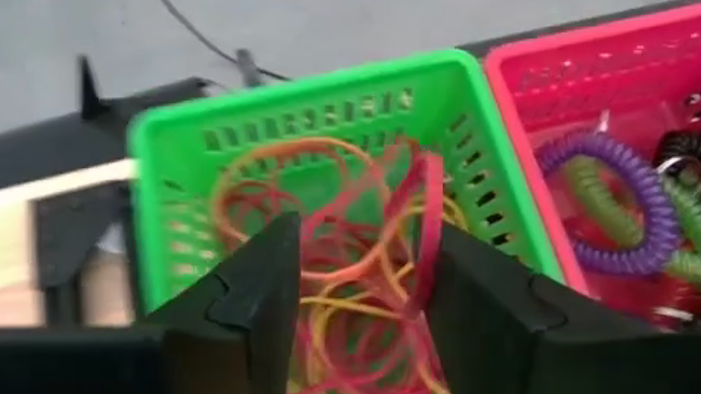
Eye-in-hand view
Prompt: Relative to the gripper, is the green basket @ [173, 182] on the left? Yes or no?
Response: yes

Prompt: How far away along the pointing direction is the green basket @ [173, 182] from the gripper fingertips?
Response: approx. 0.053 meters

